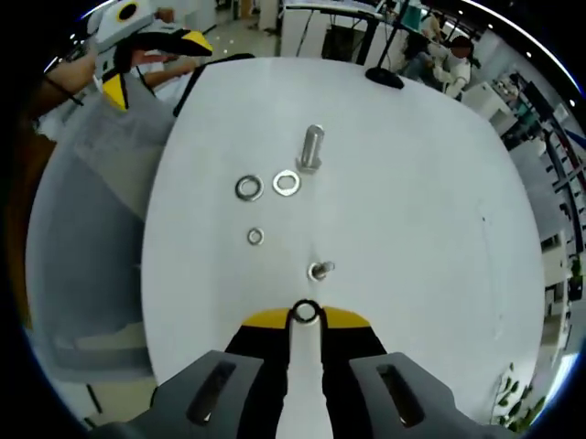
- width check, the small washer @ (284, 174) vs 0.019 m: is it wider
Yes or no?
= Yes.
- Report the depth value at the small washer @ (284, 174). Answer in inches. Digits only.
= 9.5
